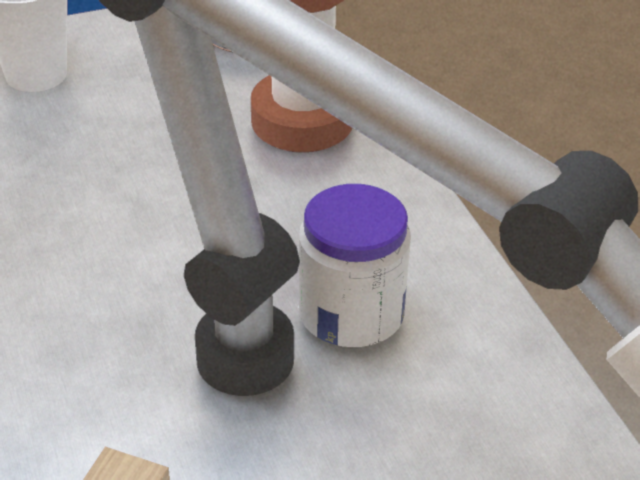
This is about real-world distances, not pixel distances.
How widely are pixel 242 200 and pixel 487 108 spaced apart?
6.087 feet

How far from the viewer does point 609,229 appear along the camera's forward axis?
66.3 cm

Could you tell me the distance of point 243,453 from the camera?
853mm

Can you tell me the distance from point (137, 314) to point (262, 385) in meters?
0.133

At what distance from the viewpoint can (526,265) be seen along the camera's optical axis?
2.240 feet

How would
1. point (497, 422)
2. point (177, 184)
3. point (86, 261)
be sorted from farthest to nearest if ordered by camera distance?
point (177, 184), point (86, 261), point (497, 422)

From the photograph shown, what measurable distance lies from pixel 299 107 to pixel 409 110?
432 mm

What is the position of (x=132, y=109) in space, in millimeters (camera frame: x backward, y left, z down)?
(-1167, 181, -126)

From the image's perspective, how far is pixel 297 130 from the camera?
109.8cm

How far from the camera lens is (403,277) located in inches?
35.68

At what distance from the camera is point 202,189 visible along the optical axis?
2.619ft

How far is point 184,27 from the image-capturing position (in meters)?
0.741

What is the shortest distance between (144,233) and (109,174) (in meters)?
0.090

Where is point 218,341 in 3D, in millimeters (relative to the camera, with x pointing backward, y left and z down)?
(-886, 74, 74)

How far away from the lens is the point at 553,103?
2618 mm

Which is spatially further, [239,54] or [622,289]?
[239,54]

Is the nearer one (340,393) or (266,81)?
(340,393)
